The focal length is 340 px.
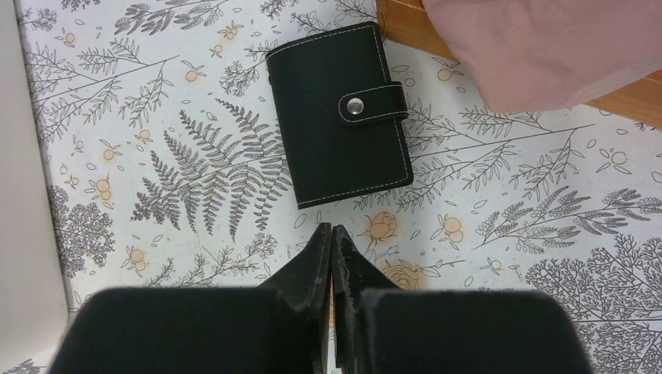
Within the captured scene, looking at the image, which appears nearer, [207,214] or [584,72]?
[584,72]

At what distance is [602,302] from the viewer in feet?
0.663

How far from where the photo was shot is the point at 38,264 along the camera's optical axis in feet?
0.847

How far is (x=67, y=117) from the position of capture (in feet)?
0.860

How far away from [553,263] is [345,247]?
0.166m

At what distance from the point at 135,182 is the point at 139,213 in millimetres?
23

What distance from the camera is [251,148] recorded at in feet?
0.782

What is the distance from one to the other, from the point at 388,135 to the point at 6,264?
0.287 m

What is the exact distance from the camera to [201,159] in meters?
0.244

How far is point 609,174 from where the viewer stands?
7.96 inches

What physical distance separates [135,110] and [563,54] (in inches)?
10.49

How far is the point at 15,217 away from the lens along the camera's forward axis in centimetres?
25.9

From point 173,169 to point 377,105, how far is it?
15.4cm

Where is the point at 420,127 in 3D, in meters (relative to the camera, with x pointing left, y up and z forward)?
(-0.058, 0.039, 0.220)

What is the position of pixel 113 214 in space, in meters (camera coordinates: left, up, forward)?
(0.165, -0.021, 0.255)

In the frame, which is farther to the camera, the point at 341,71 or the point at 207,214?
the point at 207,214

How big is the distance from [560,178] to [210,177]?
0.231m

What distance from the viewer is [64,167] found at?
262 mm

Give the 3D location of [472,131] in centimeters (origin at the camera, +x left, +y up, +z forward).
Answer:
(-9.0, 3.5, 21.5)

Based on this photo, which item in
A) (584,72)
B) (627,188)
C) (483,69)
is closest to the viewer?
(584,72)

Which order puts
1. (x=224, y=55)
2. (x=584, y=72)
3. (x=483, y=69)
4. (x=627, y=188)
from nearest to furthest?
1. (x=584, y=72)
2. (x=483, y=69)
3. (x=627, y=188)
4. (x=224, y=55)

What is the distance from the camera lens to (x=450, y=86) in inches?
8.56
